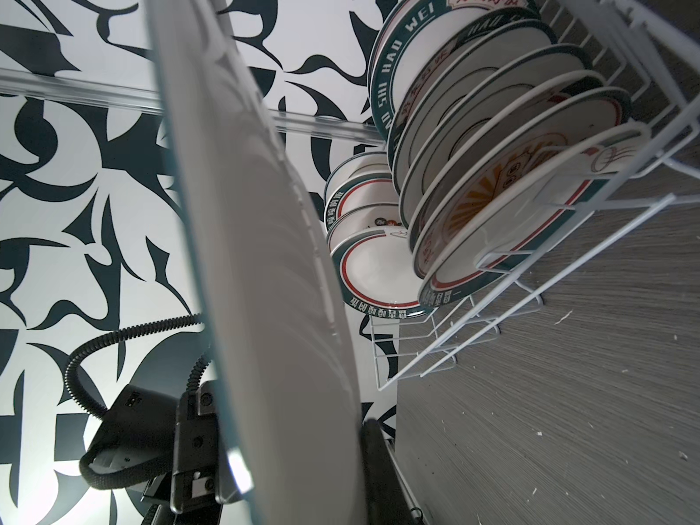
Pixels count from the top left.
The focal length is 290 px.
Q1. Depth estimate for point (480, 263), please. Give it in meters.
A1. 0.237

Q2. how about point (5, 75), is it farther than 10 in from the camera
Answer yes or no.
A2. yes

